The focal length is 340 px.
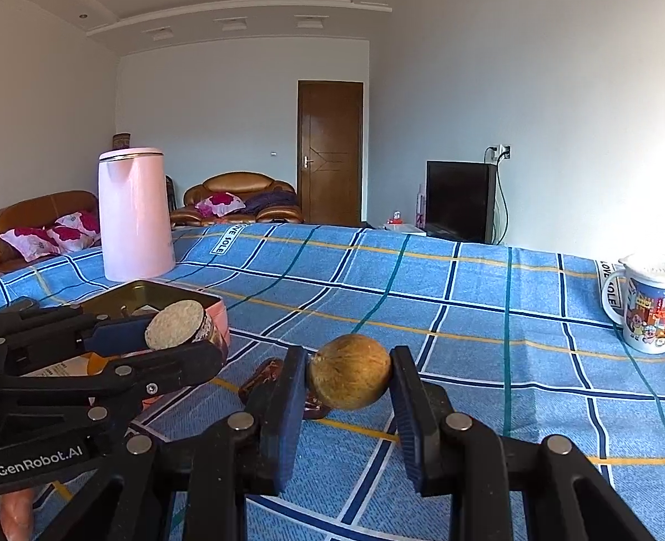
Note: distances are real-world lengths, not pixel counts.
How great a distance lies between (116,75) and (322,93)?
2.944 metres

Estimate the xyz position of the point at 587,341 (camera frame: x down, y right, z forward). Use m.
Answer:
(0.079, 0.279, 0.293)

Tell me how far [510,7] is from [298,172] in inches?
136.35

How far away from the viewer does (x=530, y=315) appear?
0.364 m

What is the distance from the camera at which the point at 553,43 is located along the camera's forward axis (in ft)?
3.314

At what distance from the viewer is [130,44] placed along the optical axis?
3.163m

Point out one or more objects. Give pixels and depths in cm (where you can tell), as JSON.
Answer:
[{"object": "pink kettle", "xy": [135, 213], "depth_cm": 48.1}, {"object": "printed mug", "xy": [649, 301]}, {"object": "brown round fruit", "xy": [349, 371], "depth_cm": 10.2}, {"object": "box", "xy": [159, 296], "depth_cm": 36.3}]

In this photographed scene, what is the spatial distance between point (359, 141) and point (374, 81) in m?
0.873

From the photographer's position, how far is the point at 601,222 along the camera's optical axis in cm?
97.8

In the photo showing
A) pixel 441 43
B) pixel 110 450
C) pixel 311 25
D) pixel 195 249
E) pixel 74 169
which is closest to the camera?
pixel 110 450

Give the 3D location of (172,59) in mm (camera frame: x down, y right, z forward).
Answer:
(-2808, -2175, 3559)

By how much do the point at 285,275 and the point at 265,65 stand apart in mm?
4368

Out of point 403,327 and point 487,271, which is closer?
point 403,327

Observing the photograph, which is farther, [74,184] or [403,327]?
[74,184]

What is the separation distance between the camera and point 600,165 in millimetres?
942

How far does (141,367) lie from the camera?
0.382 ft

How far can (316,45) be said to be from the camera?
12.672ft

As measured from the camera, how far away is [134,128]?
372.9 cm
